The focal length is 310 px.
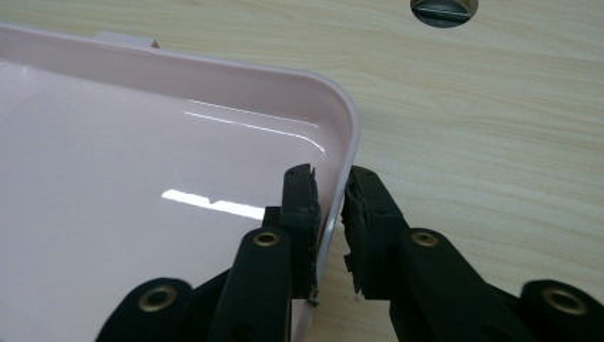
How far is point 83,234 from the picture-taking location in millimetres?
149

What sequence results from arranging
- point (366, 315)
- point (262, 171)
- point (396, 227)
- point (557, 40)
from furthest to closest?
point (557, 40), point (366, 315), point (262, 171), point (396, 227)

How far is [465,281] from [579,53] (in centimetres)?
24.3

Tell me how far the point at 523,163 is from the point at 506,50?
0.282ft

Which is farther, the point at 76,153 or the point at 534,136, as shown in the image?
the point at 534,136

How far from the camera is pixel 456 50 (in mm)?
225

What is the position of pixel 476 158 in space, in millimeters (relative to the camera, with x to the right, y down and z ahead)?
(112, -7, 197)

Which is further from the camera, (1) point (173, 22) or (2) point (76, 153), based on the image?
(1) point (173, 22)

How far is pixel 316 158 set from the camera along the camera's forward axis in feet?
0.501

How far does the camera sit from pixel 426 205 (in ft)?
0.629

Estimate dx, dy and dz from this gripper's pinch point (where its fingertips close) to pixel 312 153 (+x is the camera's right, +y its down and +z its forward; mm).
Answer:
(-3, -15, 42)

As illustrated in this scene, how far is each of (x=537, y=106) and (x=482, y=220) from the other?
0.088m

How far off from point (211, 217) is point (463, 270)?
0.115 m

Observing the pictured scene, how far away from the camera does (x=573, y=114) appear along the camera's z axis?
19.7 centimetres

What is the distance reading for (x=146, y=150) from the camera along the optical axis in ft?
0.548

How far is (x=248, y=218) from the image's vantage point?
5.66 inches

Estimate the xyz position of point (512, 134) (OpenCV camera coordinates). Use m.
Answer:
(0.136, -0.023, 0.199)

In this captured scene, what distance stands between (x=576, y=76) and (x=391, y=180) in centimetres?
14.3

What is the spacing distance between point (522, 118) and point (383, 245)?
0.605 ft

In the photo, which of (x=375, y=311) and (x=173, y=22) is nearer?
(x=375, y=311)

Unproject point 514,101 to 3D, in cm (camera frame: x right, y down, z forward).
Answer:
(14.3, -4.6, 20.5)

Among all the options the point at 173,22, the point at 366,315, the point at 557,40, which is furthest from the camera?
the point at 173,22

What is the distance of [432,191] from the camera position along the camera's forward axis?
0.637ft

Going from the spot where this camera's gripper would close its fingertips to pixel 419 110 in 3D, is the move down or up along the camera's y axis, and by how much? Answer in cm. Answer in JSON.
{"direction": "up", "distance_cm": 4.8}

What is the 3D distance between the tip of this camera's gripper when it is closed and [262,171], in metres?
0.052

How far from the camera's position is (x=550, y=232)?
0.176 m

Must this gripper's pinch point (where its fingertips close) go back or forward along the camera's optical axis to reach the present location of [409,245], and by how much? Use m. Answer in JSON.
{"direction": "back", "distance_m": 0.045}
